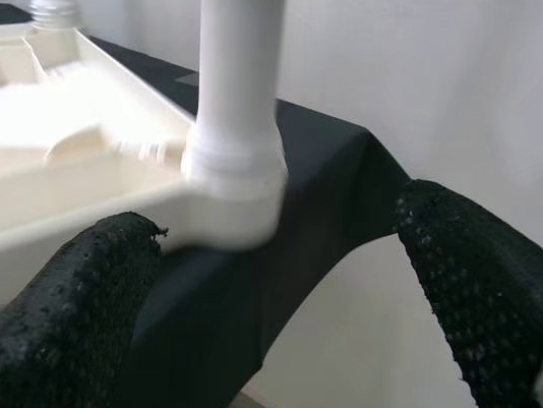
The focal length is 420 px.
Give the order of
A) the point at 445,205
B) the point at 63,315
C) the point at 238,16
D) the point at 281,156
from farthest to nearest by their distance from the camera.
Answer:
the point at 281,156 → the point at 238,16 → the point at 445,205 → the point at 63,315

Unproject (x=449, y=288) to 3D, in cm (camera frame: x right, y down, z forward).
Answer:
(3.4, 1.6, 8.1)

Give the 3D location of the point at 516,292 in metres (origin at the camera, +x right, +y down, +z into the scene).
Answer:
(0.038, 0.014, 0.066)

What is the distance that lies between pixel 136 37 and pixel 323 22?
1.006 feet

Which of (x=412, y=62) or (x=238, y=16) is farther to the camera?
(x=412, y=62)

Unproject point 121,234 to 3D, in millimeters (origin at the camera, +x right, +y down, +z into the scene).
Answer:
(-30, 6, 83)

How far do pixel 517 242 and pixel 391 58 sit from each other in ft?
1.286

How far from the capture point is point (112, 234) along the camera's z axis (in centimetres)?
8.1

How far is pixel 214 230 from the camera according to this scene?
9.60 inches

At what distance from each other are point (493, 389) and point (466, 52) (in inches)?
15.43

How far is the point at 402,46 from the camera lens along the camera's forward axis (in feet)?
1.360

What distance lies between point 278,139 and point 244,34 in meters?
0.067

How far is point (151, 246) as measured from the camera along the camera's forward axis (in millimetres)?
95

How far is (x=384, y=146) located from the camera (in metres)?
0.466

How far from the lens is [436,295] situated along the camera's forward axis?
85mm

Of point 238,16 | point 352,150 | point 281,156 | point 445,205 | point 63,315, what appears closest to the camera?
point 63,315

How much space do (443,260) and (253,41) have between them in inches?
6.04

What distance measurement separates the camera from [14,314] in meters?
0.060

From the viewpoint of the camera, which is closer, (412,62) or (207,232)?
(207,232)

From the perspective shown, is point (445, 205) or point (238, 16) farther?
point (238, 16)

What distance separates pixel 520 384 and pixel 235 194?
0.182 metres

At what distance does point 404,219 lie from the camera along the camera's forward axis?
0.096 metres

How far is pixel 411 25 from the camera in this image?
1.318 feet
